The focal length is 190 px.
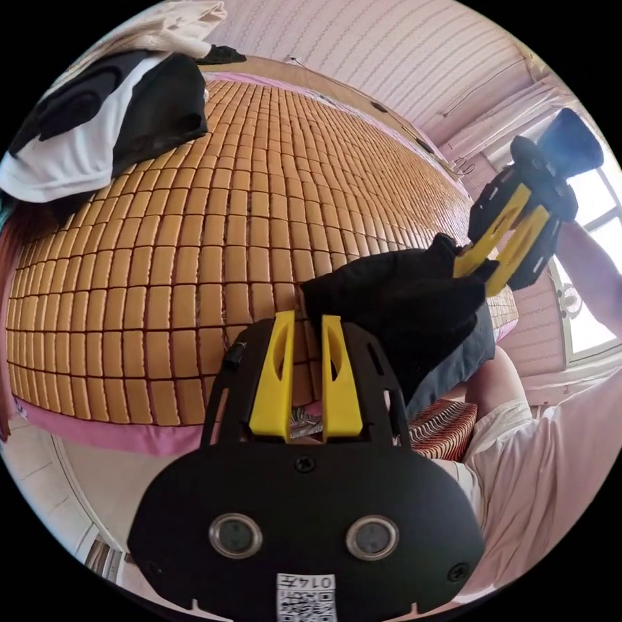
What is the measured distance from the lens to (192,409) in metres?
0.148

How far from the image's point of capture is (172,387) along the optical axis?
0.145 meters

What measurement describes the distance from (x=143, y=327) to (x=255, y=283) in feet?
0.419

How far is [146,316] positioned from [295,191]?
26.3 cm

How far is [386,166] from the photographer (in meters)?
0.475

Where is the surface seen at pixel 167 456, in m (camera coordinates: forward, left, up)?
(0.143, 0.163, -0.164)

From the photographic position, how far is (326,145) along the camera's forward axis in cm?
35.7

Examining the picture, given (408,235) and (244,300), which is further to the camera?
(408,235)

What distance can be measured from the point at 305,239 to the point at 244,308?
0.126 m

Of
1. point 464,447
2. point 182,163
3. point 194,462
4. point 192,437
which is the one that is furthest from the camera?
point 464,447

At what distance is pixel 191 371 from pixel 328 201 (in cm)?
30.6

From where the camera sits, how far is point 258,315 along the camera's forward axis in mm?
198

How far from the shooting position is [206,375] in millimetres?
162

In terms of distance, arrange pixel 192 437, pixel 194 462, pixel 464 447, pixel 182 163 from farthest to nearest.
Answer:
pixel 464 447 > pixel 182 163 > pixel 192 437 > pixel 194 462

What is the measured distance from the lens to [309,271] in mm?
239

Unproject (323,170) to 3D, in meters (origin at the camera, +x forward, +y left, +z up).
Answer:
(0.321, -0.023, 0.279)

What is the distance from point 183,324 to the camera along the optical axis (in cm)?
16.4

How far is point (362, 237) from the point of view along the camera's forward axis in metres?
0.301

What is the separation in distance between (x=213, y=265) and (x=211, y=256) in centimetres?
1.1

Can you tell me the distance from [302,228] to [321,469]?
0.261m

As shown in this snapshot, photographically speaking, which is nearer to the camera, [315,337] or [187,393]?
[187,393]

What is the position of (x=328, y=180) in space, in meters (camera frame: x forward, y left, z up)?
(0.313, -0.033, 0.246)

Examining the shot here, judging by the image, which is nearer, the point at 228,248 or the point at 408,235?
the point at 228,248
